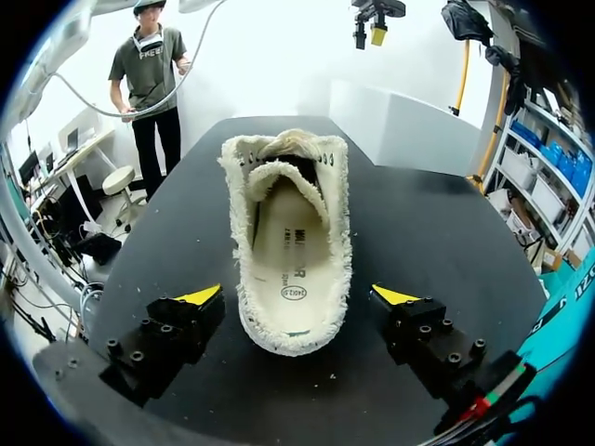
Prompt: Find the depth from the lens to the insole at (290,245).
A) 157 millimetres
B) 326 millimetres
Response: A)

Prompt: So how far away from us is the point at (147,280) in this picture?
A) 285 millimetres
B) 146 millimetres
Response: B)

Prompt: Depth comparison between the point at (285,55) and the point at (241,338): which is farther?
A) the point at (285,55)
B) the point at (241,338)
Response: A)

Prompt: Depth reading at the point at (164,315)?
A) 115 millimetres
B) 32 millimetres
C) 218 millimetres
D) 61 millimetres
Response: D)

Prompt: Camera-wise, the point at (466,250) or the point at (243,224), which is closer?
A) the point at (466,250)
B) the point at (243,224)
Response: B)

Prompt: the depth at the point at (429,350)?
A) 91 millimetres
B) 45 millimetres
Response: B)

